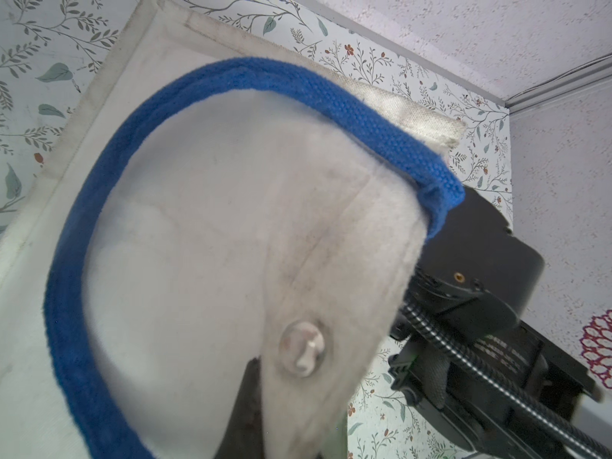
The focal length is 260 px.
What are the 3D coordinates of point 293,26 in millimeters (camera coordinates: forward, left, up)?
(385, 21, 287)

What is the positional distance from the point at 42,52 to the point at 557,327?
3.327 feet

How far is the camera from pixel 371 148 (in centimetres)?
8.1

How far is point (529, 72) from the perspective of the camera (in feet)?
2.129

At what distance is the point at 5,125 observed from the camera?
210mm

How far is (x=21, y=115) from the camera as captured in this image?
21.7 cm

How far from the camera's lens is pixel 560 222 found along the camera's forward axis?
2.220ft

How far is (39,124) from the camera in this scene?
0.224m

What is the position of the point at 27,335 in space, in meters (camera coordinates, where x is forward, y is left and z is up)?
(0.107, 0.135, -0.049)

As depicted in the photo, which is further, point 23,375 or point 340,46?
point 340,46

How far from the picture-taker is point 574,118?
668 millimetres

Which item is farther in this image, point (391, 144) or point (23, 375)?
point (23, 375)

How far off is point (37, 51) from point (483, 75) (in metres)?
0.811

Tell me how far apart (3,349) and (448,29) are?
713 millimetres

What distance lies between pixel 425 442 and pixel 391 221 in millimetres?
562

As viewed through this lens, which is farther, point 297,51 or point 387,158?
point 297,51

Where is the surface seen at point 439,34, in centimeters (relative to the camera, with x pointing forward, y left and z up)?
(53.2, -25.4, 35.3)

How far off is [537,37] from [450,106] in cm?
18.2

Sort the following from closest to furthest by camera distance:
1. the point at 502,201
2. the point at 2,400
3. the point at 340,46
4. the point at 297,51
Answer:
1. the point at 2,400
2. the point at 297,51
3. the point at 340,46
4. the point at 502,201

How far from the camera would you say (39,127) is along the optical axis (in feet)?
0.735

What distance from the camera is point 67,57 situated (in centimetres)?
23.9

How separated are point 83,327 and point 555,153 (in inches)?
36.31

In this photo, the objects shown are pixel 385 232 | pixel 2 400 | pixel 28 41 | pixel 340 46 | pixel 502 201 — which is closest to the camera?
pixel 385 232
